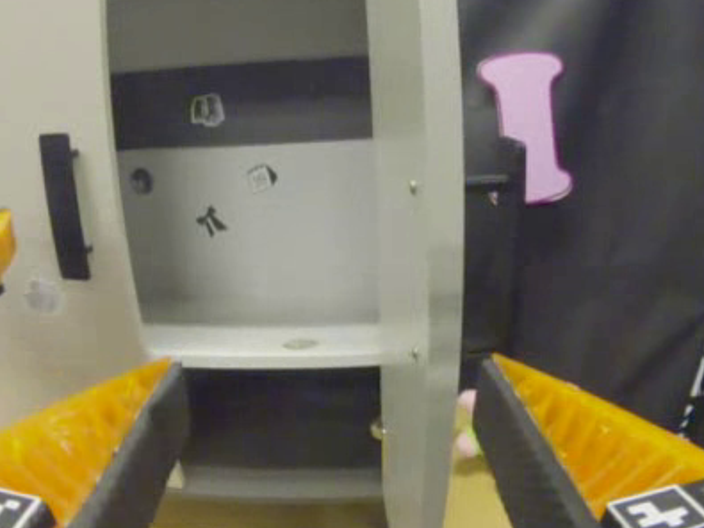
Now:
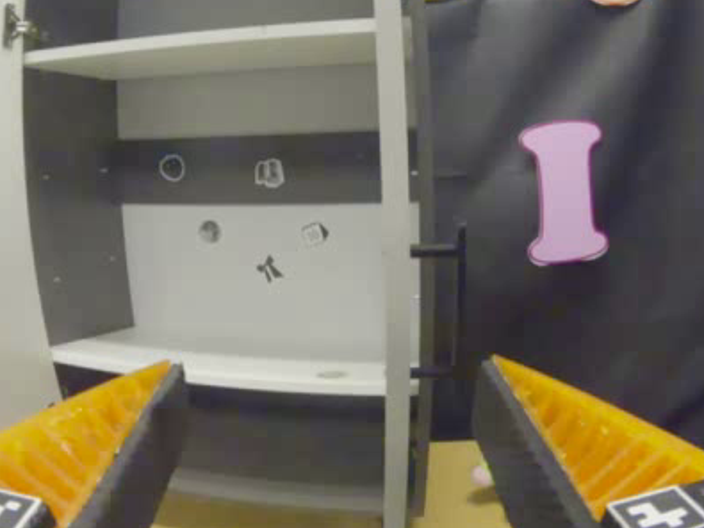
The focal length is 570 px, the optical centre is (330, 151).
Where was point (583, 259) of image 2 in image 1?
[547, 200]
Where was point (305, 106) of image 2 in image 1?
[247, 32]
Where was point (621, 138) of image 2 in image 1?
[582, 72]
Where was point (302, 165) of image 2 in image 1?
[243, 100]
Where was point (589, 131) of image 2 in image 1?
[550, 63]
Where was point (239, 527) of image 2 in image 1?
[207, 515]
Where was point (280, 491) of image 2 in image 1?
[252, 476]
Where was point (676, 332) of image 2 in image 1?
[641, 277]
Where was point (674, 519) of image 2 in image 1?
on the gripper
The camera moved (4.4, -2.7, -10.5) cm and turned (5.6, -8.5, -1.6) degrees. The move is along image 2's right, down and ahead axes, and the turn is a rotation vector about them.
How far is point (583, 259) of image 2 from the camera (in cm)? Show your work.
In image 1: (547, 200)
Lens distortion: too large to triangulate
Estimated depth ≈ 105.4 cm
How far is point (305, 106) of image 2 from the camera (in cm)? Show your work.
In image 1: (247, 32)
Lens distortion: too large to triangulate
Estimated depth ≈ 90.5 cm
